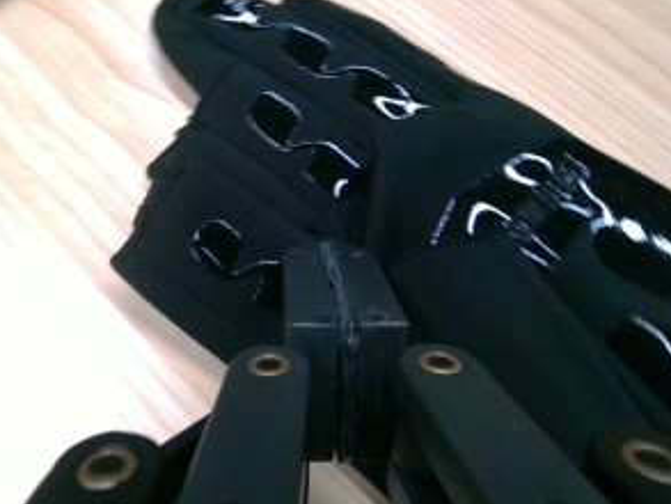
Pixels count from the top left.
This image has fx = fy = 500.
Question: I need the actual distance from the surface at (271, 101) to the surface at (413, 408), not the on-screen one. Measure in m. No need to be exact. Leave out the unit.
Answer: 0.09

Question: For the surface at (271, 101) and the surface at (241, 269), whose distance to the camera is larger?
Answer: surface at (271, 101)

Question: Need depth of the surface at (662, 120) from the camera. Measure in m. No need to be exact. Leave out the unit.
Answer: 0.15

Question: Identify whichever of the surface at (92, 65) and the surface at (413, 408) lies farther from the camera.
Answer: surface at (92, 65)

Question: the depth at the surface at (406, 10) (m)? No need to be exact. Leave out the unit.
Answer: 0.15

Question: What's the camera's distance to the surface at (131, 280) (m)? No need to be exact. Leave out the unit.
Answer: 0.11

